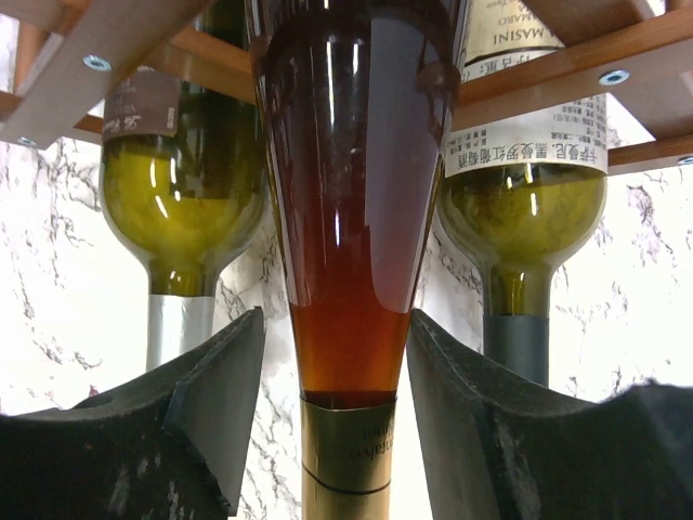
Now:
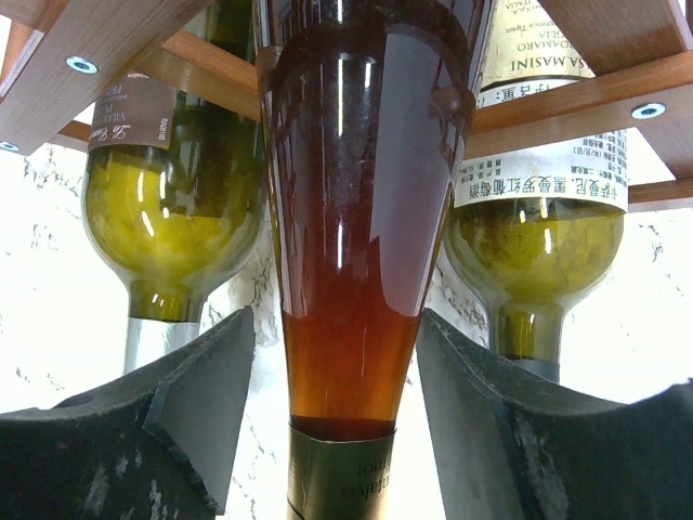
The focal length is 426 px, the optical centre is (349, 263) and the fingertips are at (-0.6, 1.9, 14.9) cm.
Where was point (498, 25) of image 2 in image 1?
[479, 1]
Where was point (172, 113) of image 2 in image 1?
[177, 102]
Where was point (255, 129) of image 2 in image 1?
[255, 113]
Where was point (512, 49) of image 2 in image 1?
[494, 23]
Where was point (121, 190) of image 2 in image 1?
[135, 177]
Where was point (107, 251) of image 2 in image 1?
[127, 235]
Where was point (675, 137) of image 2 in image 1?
[646, 100]
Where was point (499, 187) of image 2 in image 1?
[485, 156]
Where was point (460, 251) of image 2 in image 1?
[453, 219]
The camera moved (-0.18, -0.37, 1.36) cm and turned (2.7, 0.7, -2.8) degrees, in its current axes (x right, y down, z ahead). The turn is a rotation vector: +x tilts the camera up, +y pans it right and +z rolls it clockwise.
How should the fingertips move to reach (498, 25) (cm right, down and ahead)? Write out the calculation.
Same point in image 1: (479, 1)
Lens distortion: small
Corrected for the turn = (479, 1) rotated by (-2.7, -0.7, 2.8) degrees = (482, 35)
Parallax in x = 482 - 498 = -16 px
Pixels from centre = 482 - 349 = 133 px
Depth = (focal length · move right - pixels from centre · move ahead) / parallax = (426 · (-0.18) - 133 · 1.36) / (-16) = (-76.68 - 180.88) / (-16) = -257.56 / (-16) = 16.1 cm
Right of the camera = (x - centre x) · depth / focal length = (498 - 349) · 16.1 / 426 = 5.6 cm
Down from the camera = (y - centre y) · depth / focal length = (25 - 263) · 16.1 / 426 = -9.0 cm
From the fingertips = (right, down, depth) - fingertips = (5.6, -9.0, 16.1) - (-0.6, 1.9, 14.9) = (6.2, -10.9, 1.2) cm
Between the fingers? no
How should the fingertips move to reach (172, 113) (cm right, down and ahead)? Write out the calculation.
Same point in image 1: (177, 102)
Lens distortion: small
Corrected for the turn = (177, 102) rotated by (-2.7, -0.7, 2.8) degrees = (181, 116)
Parallax in x = 181 - 172 = 9 px, too small to triangulate
Estimated depth ≈ 15.4 cm
Right of the camera = (x - centre x) · depth / focal length = (172 - 349) · 15.4 / 426 = -6.4 cm
Down from the camera = (y - centre y) · depth / focal length = (113 - 263) · 15.4 / 426 = -5.4 cm
From the fingertips = (right, down, depth) - fingertips = (-6.4, -5.4, 15.4) - (-0.6, 1.9, 14.9) = (-5.8, -7.3, 0.5) cm
Between the fingers? no
